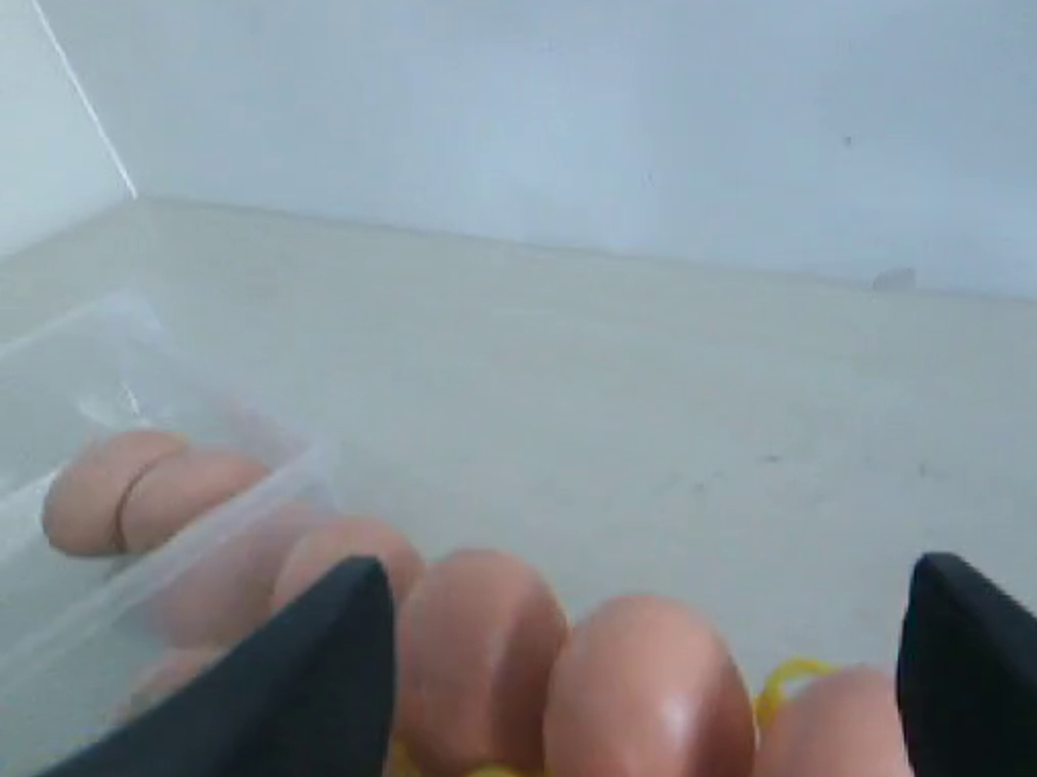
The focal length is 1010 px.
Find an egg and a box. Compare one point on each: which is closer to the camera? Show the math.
Egg: pixel (647, 710), depth: about 18.6 cm
Box: pixel (103, 373), depth: about 49.2 cm
Compare the depths: 18.6 < 49.2
Closer to the camera: egg
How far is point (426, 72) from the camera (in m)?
0.573
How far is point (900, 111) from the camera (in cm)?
39.4
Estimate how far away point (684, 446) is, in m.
0.382
